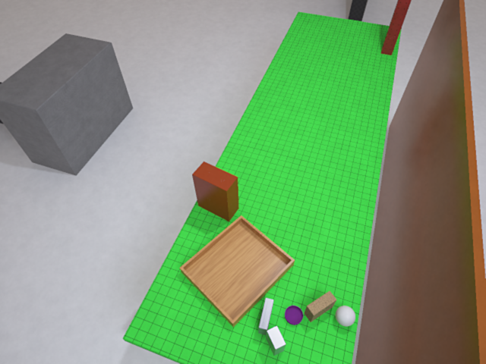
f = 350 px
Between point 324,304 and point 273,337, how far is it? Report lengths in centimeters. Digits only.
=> 16.2
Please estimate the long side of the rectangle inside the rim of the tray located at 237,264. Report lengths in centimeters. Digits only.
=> 24.1
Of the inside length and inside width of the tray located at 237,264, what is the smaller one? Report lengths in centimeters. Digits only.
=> 21.0
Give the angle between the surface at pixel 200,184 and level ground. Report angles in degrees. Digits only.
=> 90
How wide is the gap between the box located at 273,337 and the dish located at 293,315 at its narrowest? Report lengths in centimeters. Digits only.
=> 4.5
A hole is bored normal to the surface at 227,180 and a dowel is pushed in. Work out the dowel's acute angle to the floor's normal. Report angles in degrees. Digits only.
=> 0
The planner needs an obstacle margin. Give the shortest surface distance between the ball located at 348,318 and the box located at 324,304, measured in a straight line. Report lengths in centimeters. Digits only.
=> 1.4
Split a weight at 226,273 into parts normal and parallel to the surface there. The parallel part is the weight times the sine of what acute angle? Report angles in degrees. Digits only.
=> 0
